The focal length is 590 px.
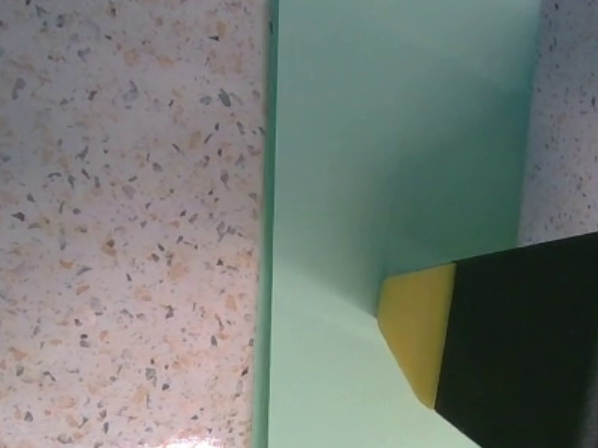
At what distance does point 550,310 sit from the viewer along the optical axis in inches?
4.83

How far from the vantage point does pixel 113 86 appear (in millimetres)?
145

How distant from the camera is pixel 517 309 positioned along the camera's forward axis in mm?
126

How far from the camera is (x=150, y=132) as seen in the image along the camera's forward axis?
5.97 inches

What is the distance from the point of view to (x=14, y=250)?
0.436 ft

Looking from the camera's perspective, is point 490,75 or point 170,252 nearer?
point 170,252

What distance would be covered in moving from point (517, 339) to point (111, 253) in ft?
0.323

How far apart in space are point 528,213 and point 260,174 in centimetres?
13.5

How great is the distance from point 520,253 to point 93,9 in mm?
113

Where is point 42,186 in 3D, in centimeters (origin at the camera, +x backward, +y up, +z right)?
(-13.6, 0.9, -6.1)

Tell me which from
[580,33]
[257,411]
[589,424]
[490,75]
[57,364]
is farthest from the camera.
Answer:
[580,33]

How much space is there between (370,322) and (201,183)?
0.075m

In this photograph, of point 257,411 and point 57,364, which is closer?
point 57,364

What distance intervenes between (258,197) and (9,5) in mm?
80

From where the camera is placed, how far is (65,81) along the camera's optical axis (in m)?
0.138

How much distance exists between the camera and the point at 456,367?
13.3 cm

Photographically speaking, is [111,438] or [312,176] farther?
[312,176]

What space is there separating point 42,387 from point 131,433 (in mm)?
29

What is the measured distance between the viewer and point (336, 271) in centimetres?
18.8

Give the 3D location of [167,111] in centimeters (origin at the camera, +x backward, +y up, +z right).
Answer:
(-15.4, 2.9, -3.5)

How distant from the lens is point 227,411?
0.172m

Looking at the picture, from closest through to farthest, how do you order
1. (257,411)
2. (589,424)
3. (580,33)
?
(589,424)
(257,411)
(580,33)

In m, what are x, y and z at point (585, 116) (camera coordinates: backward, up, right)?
(-0.273, 0.048, 0.127)
